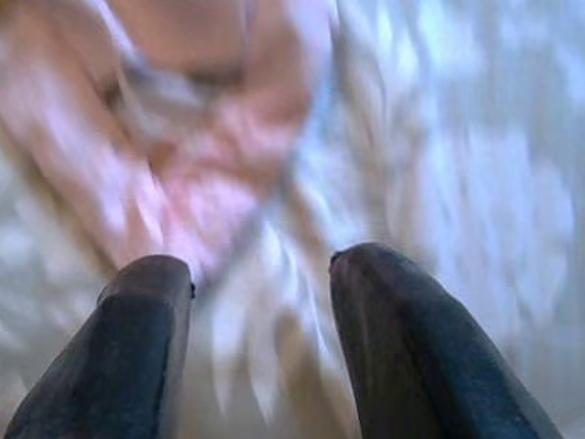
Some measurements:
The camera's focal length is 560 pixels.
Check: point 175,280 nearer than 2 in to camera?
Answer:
no
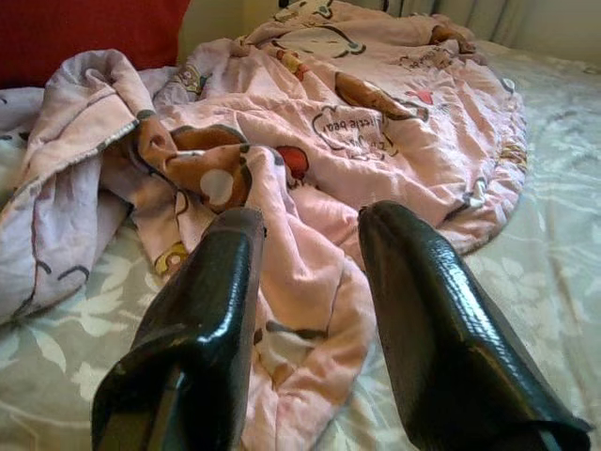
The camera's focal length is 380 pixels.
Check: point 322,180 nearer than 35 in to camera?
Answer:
yes
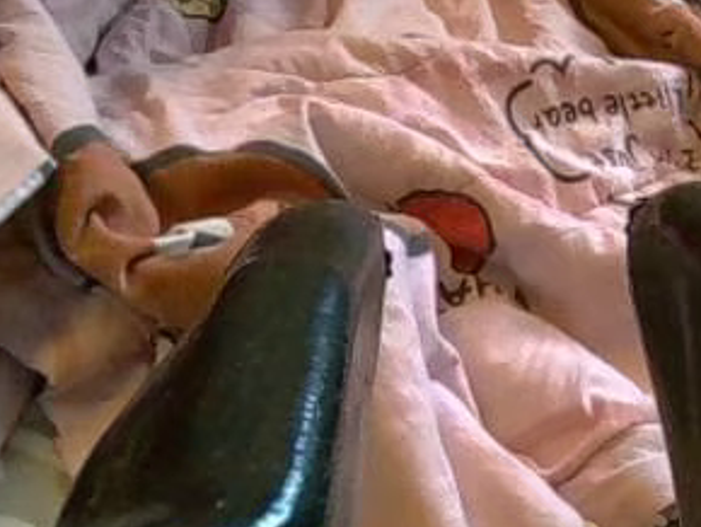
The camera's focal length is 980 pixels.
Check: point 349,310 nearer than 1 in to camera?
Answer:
no
